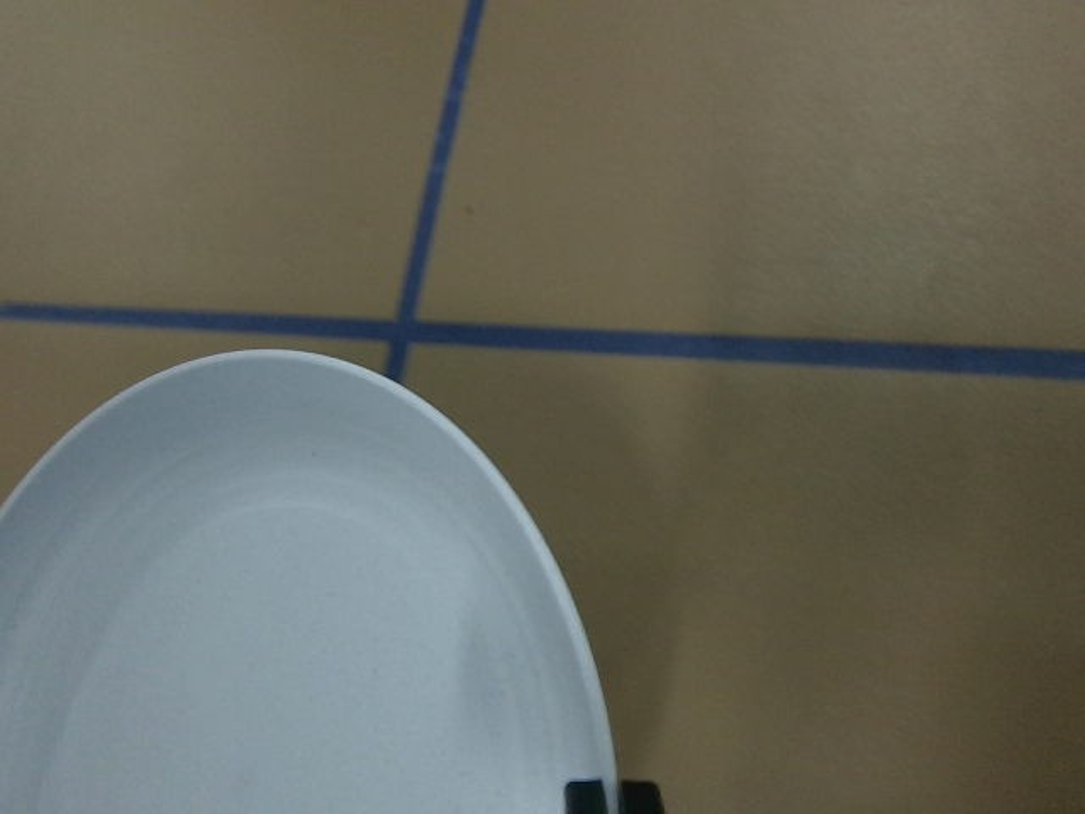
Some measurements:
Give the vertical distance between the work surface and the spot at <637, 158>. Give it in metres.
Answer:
About 0.000m
